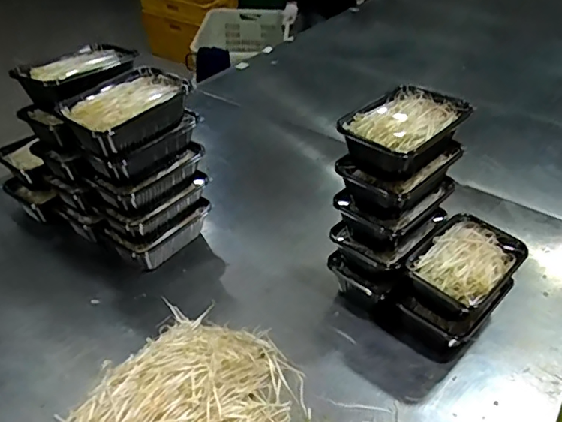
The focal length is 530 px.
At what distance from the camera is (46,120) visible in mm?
871

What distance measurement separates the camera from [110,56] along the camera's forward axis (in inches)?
35.30

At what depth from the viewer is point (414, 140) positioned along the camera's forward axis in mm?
680

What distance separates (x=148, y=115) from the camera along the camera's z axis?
75.0 cm

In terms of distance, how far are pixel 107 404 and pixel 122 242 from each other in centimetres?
31.3

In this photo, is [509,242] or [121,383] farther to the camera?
[509,242]

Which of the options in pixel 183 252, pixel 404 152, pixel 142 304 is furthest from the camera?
pixel 183 252

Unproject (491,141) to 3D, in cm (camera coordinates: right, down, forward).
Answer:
(48.9, -16.1, 121.3)

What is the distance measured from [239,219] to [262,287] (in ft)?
0.60

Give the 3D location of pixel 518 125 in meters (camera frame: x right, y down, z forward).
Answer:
(0.570, -0.206, 1.251)

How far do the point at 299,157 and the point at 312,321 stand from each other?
0.54 metres

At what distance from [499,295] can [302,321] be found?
0.31 m

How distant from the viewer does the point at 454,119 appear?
707mm

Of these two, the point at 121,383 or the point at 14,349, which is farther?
the point at 14,349

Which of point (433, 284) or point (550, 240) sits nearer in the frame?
point (433, 284)

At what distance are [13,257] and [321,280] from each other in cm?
56.4

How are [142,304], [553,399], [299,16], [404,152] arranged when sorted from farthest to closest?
[299,16]
[142,304]
[553,399]
[404,152]

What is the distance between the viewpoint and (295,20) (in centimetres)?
263.2

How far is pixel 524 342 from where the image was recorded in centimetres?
81.1

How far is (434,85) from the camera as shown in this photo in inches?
64.10

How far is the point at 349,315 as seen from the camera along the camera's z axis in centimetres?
84.7

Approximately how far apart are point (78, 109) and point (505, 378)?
0.73 meters

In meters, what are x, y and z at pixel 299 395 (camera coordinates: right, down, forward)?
(0.026, 0.256, 0.730)
